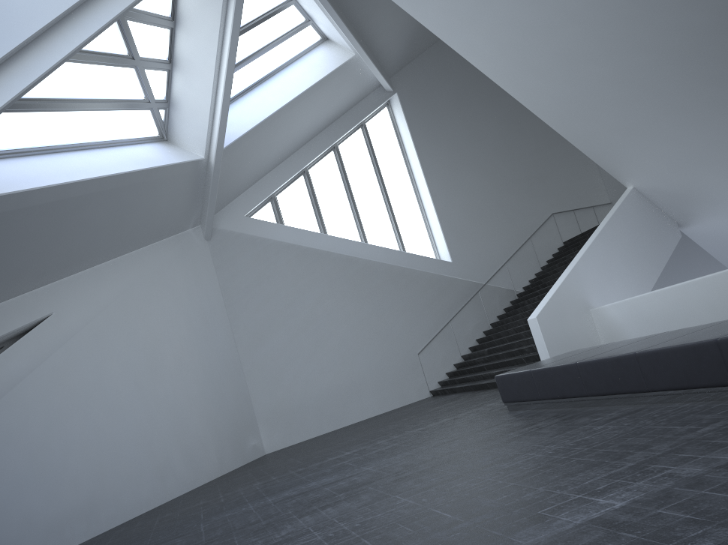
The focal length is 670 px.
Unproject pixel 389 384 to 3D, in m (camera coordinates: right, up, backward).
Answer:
(0.72, -3.14, -18.55)

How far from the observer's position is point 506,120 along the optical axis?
2404cm

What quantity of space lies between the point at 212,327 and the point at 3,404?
6613 millimetres

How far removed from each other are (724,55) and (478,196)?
38.8 feet

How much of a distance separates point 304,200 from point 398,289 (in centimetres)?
381

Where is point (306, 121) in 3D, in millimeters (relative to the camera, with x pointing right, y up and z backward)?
(-1604, 4237, -18645)

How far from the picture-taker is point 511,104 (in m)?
24.4

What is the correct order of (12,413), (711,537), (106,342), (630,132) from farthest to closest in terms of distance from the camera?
(630,132) → (106,342) → (12,413) → (711,537)

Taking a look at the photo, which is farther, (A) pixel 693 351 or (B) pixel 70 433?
(B) pixel 70 433

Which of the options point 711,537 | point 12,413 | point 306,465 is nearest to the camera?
point 711,537

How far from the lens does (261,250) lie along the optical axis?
17.8 meters

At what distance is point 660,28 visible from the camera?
35.0 feet

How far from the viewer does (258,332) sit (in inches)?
671

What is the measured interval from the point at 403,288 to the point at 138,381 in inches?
359

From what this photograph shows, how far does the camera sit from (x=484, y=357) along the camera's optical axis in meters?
17.7

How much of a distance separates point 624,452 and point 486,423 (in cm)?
428

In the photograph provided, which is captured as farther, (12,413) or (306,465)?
(306,465)

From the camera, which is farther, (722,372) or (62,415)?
(62,415)

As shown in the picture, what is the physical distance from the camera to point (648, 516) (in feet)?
11.9

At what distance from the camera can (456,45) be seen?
14.0 m

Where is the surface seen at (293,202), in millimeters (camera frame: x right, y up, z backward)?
(-2058, 2026, -19348)

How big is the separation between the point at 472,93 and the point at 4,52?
17903 mm

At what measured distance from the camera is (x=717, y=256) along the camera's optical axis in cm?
1886
